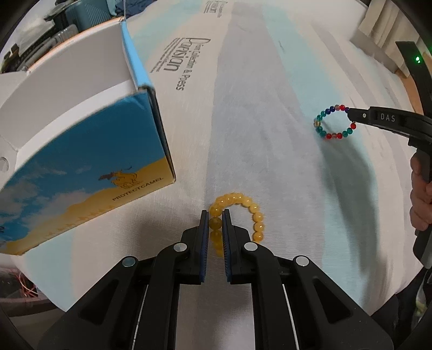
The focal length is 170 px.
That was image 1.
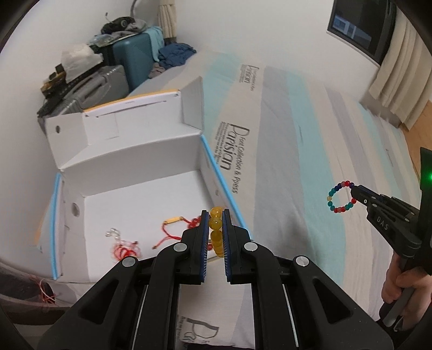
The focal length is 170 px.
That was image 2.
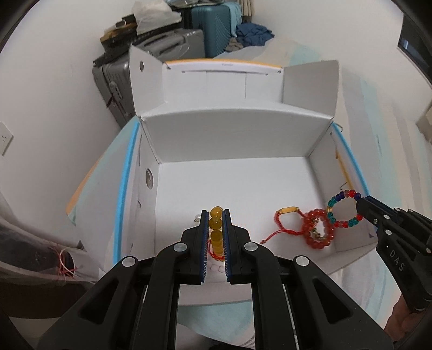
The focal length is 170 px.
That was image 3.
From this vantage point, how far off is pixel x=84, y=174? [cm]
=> 61.7 cm.
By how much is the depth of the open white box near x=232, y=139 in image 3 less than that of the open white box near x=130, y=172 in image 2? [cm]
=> 6.2 cm.
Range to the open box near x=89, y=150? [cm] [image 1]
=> 7.2 cm.
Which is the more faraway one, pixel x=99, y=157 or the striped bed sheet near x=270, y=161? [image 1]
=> The striped bed sheet near x=270, y=161.
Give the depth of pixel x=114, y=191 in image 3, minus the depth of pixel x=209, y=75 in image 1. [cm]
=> 6.0 cm.
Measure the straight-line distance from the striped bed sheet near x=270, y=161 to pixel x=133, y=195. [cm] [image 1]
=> 15.4 cm.
